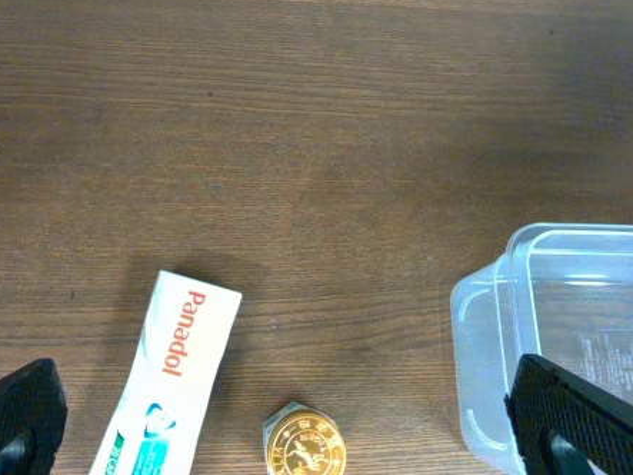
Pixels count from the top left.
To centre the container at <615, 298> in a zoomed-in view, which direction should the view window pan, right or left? right
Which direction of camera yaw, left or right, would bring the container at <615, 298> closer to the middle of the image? right
